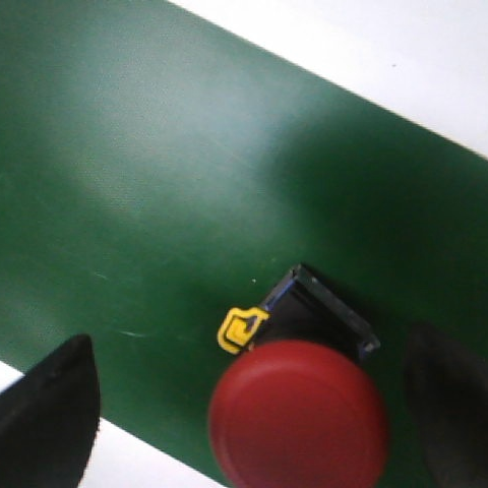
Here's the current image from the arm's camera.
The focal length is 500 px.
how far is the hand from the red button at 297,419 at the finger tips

1.5 centimeters

